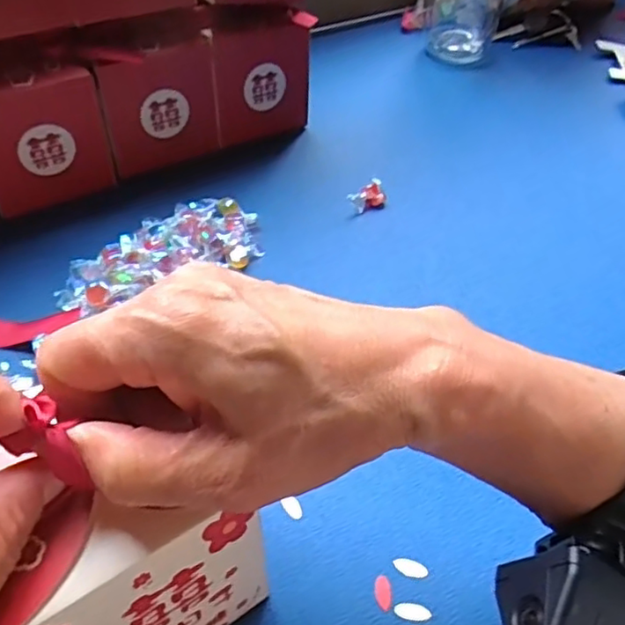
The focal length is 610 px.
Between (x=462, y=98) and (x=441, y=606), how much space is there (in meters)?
0.476

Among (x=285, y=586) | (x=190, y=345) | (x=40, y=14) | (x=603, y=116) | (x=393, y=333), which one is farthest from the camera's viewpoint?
(x=603, y=116)

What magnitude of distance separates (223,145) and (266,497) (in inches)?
14.64

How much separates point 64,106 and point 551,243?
1.089ft

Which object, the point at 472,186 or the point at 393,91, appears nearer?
the point at 472,186

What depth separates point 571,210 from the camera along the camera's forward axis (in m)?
0.434

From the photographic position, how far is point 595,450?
177 mm

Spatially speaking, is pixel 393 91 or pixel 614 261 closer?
pixel 614 261

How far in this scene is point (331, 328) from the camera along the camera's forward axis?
17.2 centimetres

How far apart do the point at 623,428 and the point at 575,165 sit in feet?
1.152

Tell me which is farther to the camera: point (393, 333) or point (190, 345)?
point (393, 333)

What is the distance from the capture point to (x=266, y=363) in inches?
6.31

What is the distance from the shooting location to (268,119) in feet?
1.617

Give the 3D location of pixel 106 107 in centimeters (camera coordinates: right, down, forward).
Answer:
(-14.0, -13.9, 41.6)

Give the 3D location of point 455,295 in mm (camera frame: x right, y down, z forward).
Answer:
(88, -11, 376)

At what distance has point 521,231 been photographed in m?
0.418

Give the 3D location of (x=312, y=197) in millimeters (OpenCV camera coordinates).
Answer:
(0, -84, 449)

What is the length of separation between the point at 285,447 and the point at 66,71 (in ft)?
1.083

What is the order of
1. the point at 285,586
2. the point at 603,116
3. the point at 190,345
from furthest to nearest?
the point at 603,116 > the point at 285,586 > the point at 190,345

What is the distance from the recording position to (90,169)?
0.433 meters

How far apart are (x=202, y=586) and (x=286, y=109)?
1.283 ft

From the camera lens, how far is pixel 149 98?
42.9cm

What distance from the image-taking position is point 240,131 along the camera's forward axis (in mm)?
486
